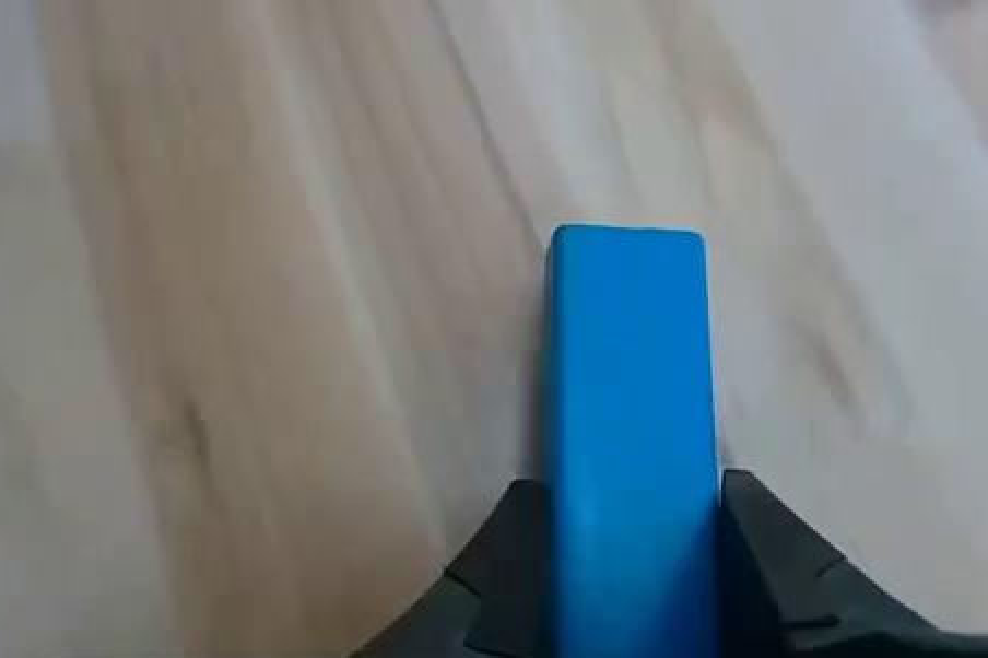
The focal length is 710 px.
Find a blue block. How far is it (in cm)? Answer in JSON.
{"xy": [630, 401], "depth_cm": 10.4}
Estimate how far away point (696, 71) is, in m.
0.15
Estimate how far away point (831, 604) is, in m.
0.07
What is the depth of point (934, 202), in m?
0.14
